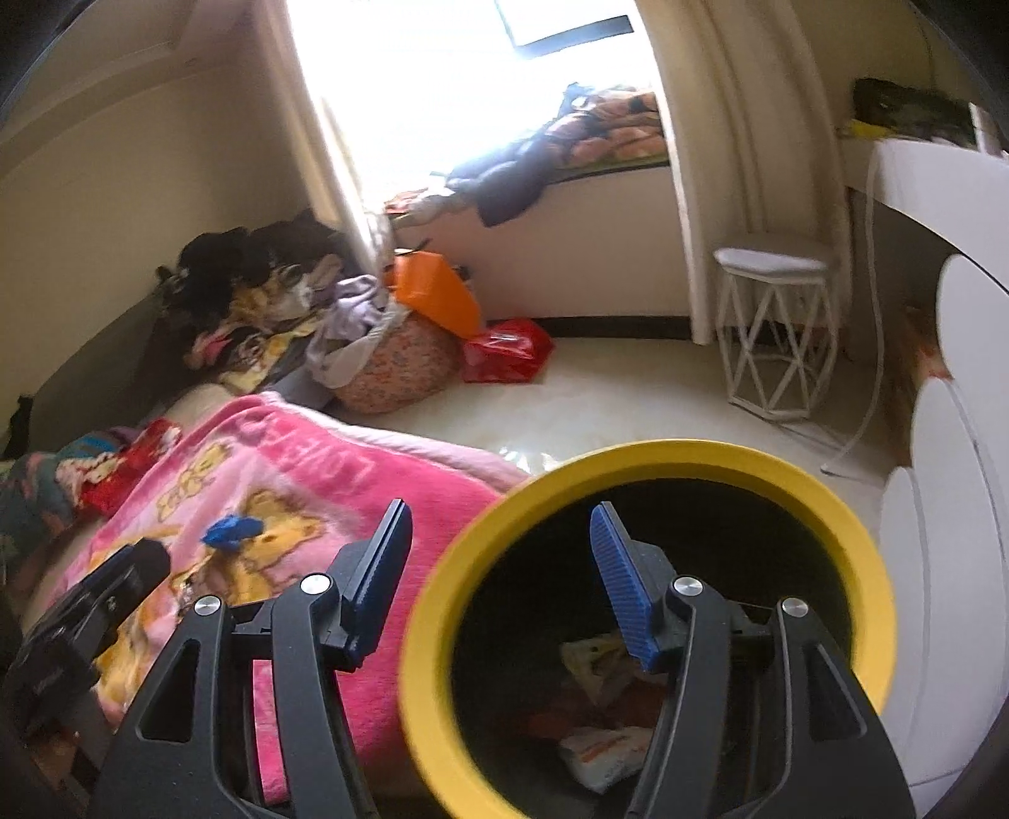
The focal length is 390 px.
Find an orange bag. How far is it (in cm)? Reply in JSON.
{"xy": [435, 291], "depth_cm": 145.1}
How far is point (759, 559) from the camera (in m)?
0.211
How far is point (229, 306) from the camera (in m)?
1.380
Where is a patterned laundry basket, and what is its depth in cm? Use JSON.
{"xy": [396, 366], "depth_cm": 146.3}
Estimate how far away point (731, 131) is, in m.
0.708
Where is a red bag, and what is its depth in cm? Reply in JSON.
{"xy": [504, 350], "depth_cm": 145.6}
